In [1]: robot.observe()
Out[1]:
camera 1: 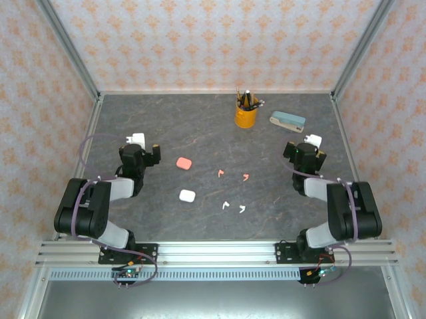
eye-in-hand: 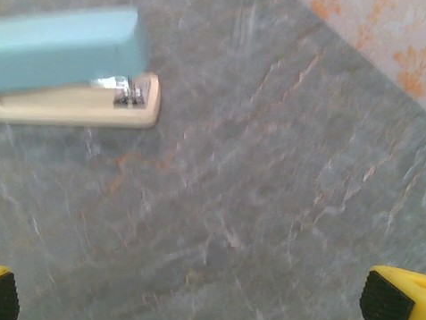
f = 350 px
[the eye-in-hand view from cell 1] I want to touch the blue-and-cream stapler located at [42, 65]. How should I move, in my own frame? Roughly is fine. 84mm left / 29mm up / 134mm forward.
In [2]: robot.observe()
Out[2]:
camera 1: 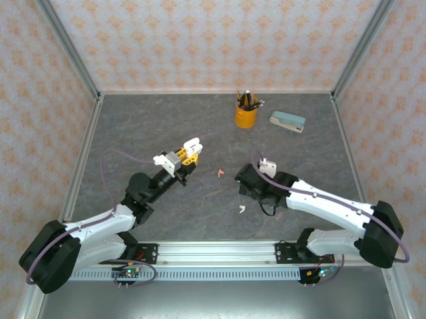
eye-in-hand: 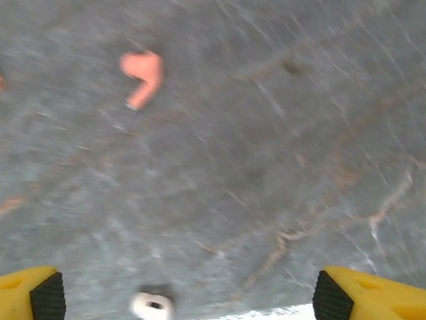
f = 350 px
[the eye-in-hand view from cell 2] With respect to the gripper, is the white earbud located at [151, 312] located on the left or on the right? Left.
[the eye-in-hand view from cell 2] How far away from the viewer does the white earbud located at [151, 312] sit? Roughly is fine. 185mm.
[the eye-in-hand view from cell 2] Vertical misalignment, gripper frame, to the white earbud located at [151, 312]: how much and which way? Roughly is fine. 86mm down.
